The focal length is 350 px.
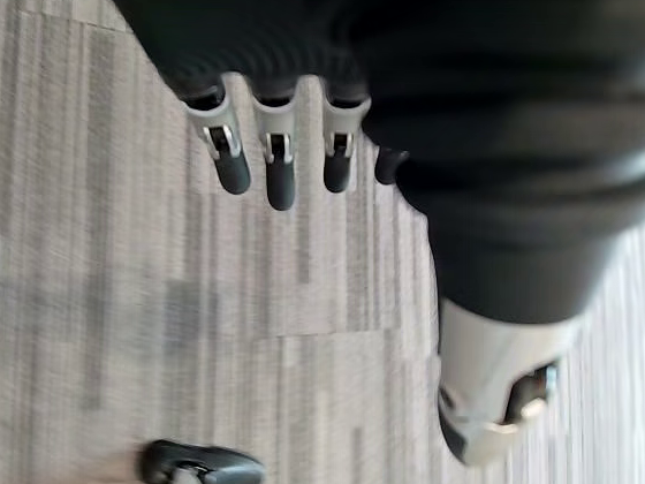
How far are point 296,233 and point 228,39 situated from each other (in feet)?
1.879

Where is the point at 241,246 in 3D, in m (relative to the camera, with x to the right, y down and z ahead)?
(-0.139, 0.007, 0.596)

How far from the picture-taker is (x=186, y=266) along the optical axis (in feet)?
1.810

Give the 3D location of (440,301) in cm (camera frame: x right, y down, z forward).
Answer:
(2.7, 1.4, 8.0)

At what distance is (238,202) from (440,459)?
0.721 meters

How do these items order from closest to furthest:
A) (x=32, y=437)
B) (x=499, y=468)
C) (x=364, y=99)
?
(x=364, y=99), (x=32, y=437), (x=499, y=468)

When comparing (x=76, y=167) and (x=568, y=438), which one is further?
(x=568, y=438)

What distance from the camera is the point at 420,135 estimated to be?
0.211 ft

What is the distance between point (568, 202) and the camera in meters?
0.057

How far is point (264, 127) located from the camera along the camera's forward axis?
153 mm

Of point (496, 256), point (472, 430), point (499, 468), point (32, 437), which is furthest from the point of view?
point (499, 468)

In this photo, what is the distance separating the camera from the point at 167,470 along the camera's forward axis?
500mm

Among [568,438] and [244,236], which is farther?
[568,438]

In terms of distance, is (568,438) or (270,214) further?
(568,438)

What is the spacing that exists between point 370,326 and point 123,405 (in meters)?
0.448

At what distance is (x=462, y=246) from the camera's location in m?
0.068

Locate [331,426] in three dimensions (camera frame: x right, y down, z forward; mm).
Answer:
(17, 351, 644)

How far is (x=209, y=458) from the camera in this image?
0.527 meters

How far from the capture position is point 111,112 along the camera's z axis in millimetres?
529

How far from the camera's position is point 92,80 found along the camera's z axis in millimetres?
525

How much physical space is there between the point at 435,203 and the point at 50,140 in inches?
23.75

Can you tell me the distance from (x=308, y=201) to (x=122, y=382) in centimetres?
42.2

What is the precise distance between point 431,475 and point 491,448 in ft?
2.741
